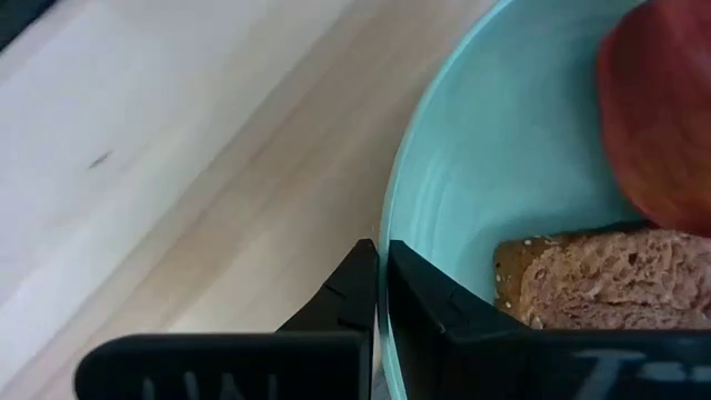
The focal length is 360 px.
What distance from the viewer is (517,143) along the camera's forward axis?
132mm

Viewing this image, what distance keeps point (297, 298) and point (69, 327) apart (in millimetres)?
82

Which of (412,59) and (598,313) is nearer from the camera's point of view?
(598,313)

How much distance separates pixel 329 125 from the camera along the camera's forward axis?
14.1 cm

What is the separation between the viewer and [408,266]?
0.281 feet

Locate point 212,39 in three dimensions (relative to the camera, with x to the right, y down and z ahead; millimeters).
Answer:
(-54, -60, 134)

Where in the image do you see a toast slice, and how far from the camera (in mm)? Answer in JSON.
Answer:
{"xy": [622, 277], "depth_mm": 126}

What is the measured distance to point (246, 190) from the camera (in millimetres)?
137

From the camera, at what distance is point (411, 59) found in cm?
14.4

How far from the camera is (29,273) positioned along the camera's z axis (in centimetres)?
12.7

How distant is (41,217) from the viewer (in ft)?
0.418

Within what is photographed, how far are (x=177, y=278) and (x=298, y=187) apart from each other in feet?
0.185

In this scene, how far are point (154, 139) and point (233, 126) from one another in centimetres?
2.9

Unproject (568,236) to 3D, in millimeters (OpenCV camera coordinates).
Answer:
(77, 13, 131)

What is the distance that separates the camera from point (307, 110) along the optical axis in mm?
139

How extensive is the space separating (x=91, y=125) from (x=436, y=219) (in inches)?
5.03

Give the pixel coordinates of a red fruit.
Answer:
[667,111]
